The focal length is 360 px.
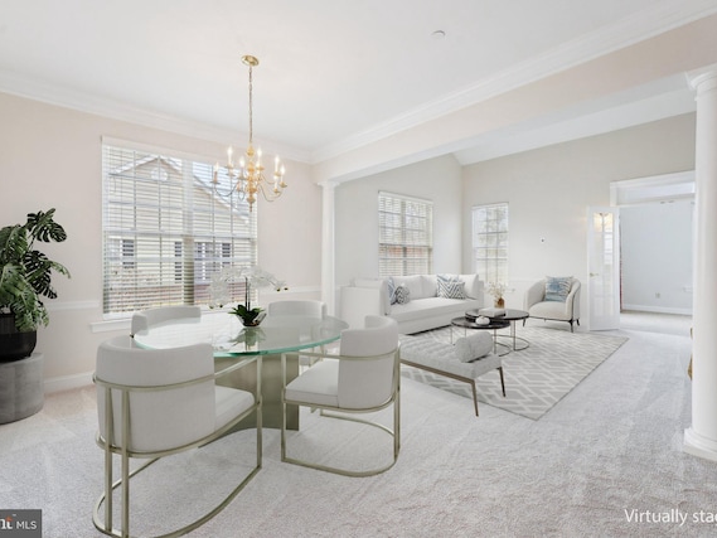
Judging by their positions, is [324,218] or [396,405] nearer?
[396,405]

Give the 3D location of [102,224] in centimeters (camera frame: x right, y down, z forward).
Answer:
(-263, -45, 367)

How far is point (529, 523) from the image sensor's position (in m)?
1.70

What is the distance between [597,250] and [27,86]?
795 centimetres

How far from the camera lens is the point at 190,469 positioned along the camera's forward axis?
2173 millimetres

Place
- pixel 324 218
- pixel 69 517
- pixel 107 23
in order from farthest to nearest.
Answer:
pixel 324 218, pixel 107 23, pixel 69 517

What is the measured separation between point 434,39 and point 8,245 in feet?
11.8

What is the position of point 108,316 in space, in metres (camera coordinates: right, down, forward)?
(-2.59, 0.50, 3.70)

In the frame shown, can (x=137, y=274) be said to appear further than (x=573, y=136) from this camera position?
No

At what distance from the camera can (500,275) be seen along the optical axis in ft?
25.7

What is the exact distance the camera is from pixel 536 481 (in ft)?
6.61

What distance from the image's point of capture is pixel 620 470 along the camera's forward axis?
2126 mm

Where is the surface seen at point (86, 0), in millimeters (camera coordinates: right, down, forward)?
(-1704, -1678, 2235)

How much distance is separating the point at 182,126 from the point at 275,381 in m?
3.25

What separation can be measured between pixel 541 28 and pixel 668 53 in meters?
0.81

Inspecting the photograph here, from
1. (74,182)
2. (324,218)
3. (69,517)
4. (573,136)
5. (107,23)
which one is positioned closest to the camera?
(69,517)

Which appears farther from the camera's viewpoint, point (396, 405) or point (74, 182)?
point (74, 182)

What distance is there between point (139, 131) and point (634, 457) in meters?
5.19

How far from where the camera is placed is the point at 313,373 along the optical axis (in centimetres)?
240

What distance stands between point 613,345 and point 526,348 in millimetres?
1308

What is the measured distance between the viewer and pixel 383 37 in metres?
2.63

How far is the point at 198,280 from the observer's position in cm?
434

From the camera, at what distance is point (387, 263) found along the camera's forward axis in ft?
22.4
